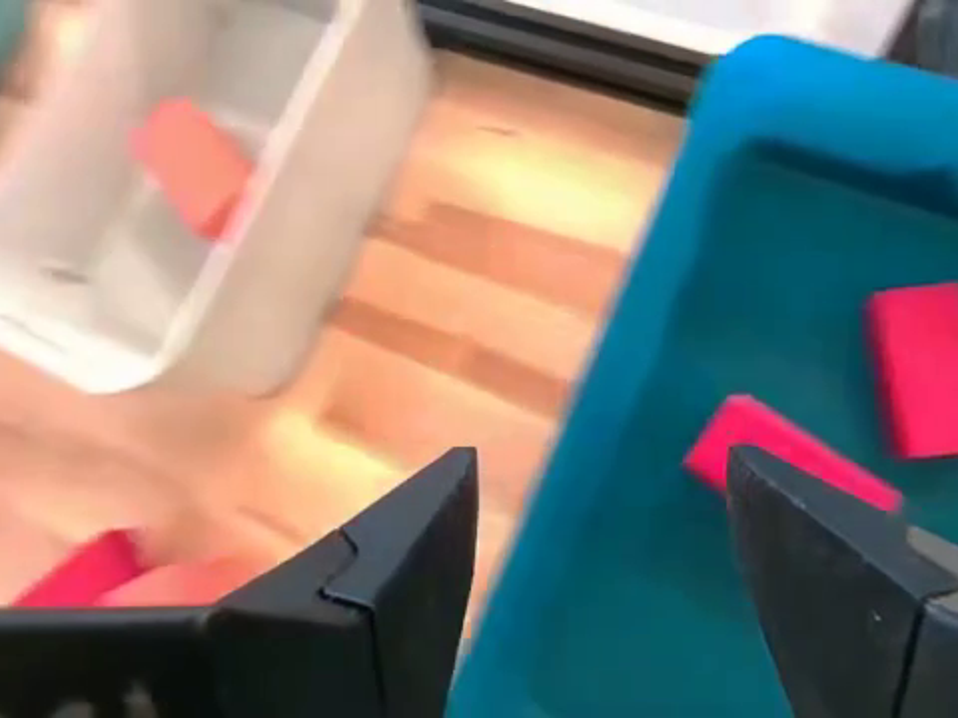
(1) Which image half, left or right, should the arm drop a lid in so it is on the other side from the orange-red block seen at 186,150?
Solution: right
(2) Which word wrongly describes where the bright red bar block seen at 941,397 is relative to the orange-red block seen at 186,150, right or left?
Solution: left
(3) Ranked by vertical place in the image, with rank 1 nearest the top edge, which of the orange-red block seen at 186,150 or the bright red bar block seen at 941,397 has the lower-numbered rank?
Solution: the orange-red block
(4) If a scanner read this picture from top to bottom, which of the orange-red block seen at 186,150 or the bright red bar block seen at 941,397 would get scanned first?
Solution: the orange-red block
